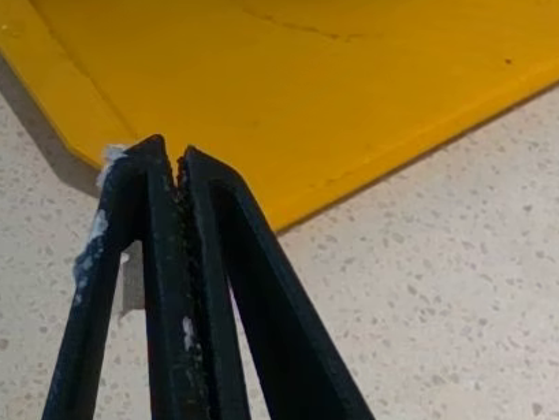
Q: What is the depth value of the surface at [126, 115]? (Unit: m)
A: Approximately 0.414 meters.
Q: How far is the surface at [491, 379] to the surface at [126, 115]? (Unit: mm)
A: 193 millimeters or so.
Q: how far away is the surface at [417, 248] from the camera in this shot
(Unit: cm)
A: Approximately 39.7 centimeters.
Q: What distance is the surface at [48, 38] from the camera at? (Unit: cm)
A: 39.7 centimeters.
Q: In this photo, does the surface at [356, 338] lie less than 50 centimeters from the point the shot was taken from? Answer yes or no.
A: yes
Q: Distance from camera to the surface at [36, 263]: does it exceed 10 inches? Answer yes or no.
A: yes
